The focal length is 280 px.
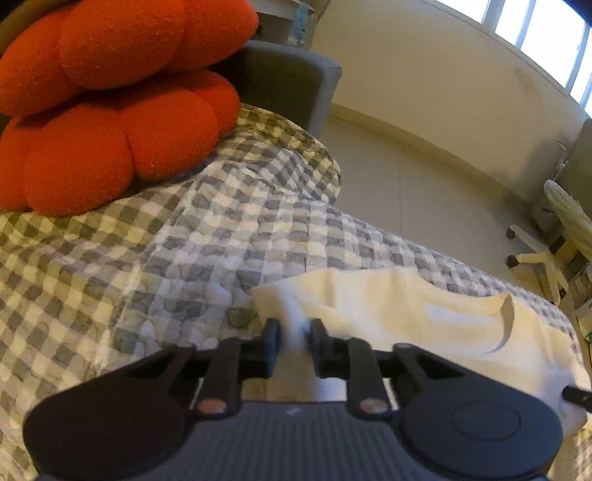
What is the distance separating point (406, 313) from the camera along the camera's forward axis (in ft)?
0.69

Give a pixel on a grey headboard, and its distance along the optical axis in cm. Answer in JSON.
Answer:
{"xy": [285, 77], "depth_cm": 36.9}

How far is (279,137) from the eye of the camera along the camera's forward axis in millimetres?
419

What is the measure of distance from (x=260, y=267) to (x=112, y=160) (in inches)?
7.00

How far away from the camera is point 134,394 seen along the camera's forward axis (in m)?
0.06

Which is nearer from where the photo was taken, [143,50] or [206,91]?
[143,50]

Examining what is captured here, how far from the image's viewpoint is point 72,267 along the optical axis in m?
0.18

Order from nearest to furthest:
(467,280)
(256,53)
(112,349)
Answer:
(112,349)
(467,280)
(256,53)

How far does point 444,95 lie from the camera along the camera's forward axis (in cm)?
144.6

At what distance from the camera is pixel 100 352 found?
146mm

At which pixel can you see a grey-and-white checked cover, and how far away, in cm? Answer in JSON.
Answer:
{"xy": [155, 241], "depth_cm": 21.0}

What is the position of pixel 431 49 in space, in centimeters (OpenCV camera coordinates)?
(92.5, -140.2, 125.1)

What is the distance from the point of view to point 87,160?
19.5cm

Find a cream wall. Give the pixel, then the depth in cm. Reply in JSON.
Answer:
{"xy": [425, 85], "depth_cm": 145.3}

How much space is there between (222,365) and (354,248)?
8.00 inches

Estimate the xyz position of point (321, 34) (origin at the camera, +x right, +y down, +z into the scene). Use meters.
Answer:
(0.201, -1.541, 1.416)

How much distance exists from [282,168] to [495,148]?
2.07 meters

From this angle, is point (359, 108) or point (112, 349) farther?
point (359, 108)

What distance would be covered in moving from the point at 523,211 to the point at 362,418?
256.7 cm

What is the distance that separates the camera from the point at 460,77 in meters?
1.31
